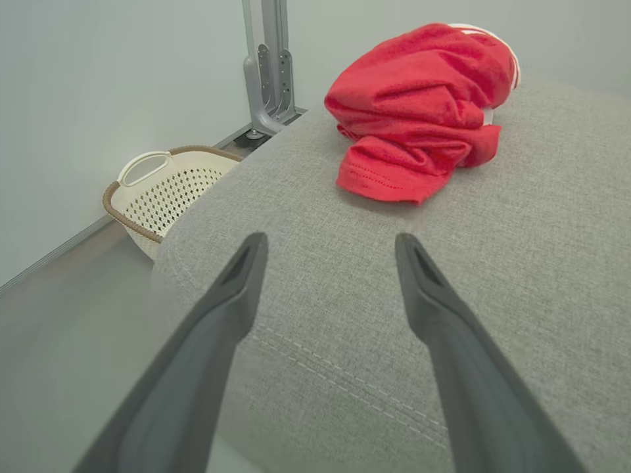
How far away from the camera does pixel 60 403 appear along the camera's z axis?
0.482m

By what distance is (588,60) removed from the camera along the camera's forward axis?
0.579 metres

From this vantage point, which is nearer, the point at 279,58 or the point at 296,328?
the point at 296,328

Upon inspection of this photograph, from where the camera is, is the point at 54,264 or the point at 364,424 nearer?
the point at 364,424

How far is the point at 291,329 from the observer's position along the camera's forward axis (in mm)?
187

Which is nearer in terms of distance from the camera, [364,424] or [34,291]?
[364,424]

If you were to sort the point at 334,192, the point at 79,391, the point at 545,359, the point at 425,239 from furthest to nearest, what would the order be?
the point at 79,391 → the point at 334,192 → the point at 425,239 → the point at 545,359

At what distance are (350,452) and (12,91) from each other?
603 mm

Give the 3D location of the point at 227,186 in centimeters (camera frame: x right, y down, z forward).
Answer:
(-7.5, -4.2, 27.2)

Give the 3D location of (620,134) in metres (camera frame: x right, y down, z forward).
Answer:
(0.280, -0.094, 0.276)

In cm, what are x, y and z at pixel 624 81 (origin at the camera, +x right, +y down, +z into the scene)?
(59.7, -29.9, 57.1)

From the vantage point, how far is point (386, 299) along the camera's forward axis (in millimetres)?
183

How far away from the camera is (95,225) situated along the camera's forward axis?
23.92 inches

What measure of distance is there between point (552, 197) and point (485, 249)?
3.00 inches

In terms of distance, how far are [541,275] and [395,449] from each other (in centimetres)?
12.6

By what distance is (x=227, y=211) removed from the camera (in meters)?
0.244

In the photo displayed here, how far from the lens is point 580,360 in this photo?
15.4 centimetres

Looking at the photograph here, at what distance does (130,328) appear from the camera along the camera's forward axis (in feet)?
1.858

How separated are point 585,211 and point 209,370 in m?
0.254

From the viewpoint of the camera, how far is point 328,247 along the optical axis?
0.681ft

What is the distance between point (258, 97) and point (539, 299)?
843 millimetres

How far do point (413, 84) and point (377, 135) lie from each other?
40 millimetres

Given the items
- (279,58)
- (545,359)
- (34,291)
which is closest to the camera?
(545,359)
